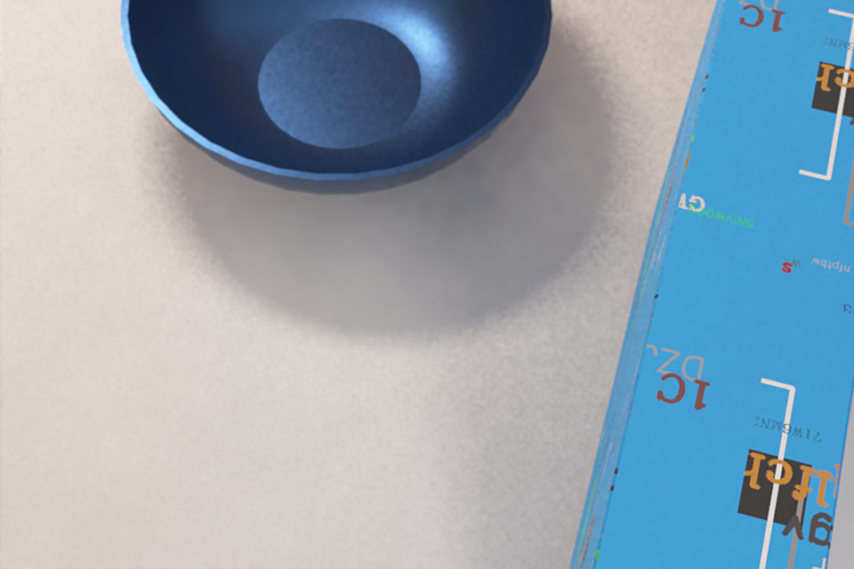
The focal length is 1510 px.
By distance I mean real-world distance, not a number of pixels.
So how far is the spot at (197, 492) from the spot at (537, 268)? 0.174 m
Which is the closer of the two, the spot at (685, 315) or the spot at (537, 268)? the spot at (685, 315)
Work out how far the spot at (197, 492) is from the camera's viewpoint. 0.595 m
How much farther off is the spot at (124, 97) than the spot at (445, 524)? 0.099 m
